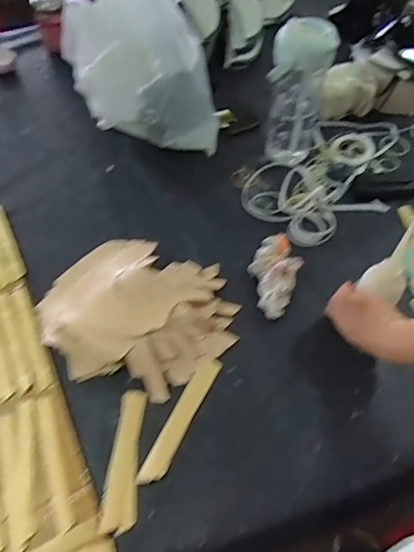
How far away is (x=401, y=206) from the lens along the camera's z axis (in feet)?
2.73

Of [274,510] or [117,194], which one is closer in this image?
[274,510]

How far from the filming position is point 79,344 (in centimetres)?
61.4

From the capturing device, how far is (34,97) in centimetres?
99.0

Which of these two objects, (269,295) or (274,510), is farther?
(269,295)

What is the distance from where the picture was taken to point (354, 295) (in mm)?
609

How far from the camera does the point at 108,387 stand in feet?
2.01

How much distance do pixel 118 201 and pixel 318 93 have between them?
391 mm

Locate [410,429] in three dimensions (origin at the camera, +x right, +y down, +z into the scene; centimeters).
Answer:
(26.1, 20.0, 59.0)

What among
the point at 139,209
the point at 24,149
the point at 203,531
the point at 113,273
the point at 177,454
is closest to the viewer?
the point at 203,531

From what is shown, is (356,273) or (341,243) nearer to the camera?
(356,273)

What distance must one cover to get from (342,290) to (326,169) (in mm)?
323

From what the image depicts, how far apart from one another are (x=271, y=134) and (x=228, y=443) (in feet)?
1.79

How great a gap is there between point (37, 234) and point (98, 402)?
11.99 inches

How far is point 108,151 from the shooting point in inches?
35.41

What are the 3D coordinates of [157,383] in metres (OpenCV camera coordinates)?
(-0.066, 0.145, 0.609)

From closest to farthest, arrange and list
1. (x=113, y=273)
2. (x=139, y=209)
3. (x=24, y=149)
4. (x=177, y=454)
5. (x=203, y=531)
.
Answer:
1. (x=203, y=531)
2. (x=177, y=454)
3. (x=113, y=273)
4. (x=139, y=209)
5. (x=24, y=149)

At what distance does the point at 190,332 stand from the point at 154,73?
0.47 meters

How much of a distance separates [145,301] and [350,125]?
0.57m

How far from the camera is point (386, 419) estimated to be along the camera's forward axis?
0.59 metres

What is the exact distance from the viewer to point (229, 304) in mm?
685

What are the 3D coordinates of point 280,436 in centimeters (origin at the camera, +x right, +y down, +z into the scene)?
(9.4, 20.6, 58.0)

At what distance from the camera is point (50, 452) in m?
0.54
